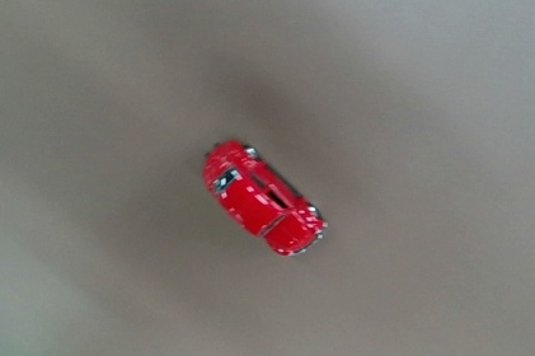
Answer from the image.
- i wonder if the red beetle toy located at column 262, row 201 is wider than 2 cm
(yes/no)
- yes
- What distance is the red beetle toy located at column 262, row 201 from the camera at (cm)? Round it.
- I'd estimate 30 cm.
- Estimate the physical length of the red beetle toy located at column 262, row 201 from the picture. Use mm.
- Approximately 87 mm.
